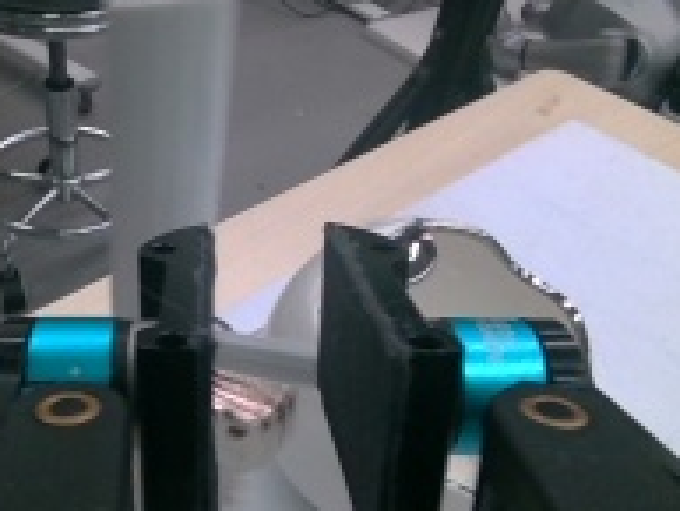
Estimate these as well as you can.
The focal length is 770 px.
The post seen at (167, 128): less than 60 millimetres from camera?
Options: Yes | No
No
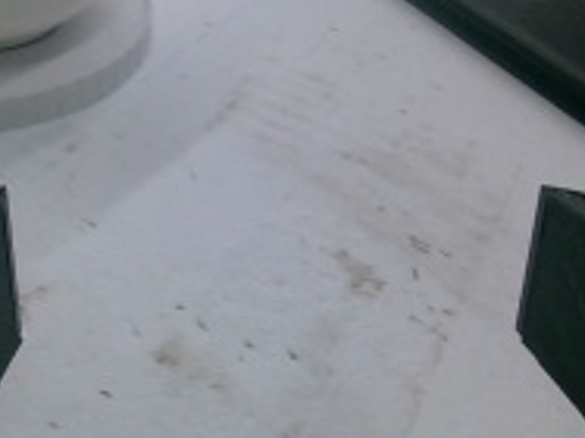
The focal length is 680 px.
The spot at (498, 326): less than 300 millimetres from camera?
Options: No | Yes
Yes
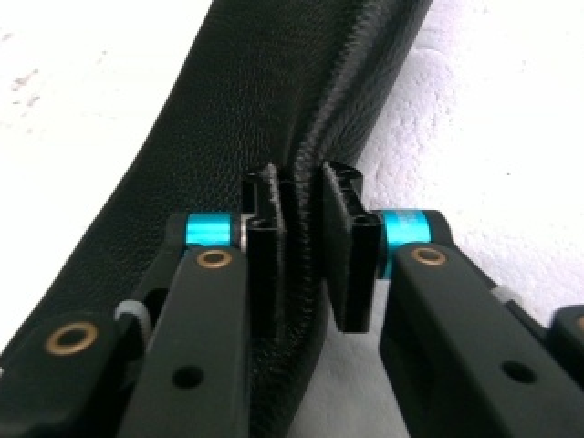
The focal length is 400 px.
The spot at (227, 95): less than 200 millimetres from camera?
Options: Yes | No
Yes
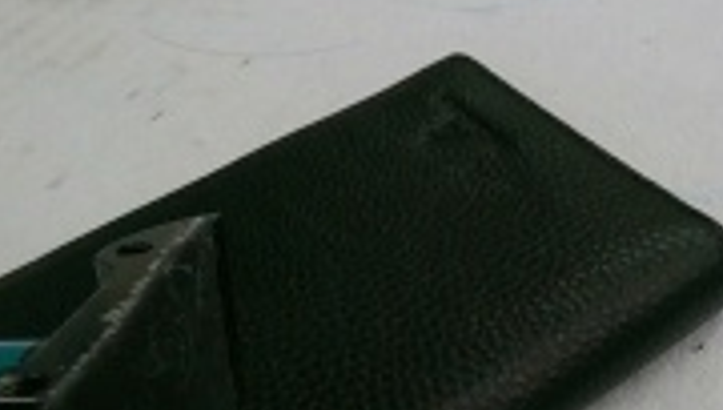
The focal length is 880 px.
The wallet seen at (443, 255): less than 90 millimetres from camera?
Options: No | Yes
No
